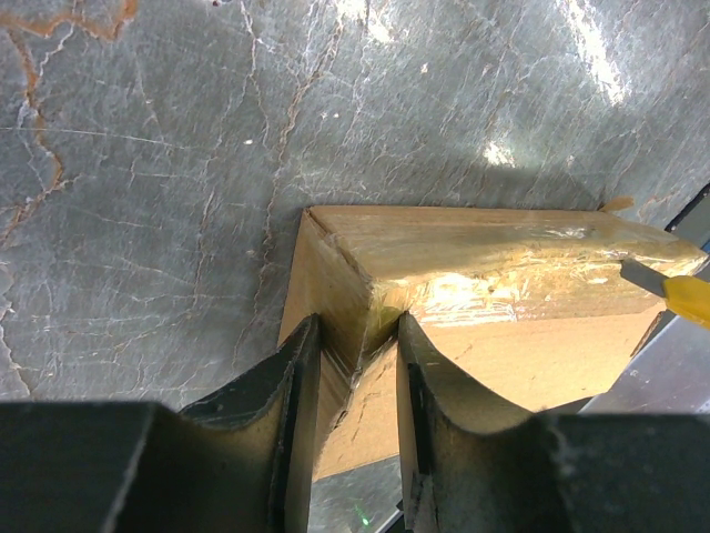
[request] What distance is pixel <630, 274> from the camera at? A rough figure will do.
[reply] Roughly 7 inches
[request] What distance is pixel <550, 401> from the camera at? A rough figure will do.
[reply] Roughly 9 inches
[request] What distance is pixel <27, 179> from the camera at? A rough figure will do.
[reply] Roughly 4 inches
[request] What distance is pixel <141, 300> from the camera at? A rough figure will do.
[reply] Roughly 6 inches
[request] What distance is pixel <11, 255> from the camera at? A rough figure will do.
[reply] Roughly 5 inches
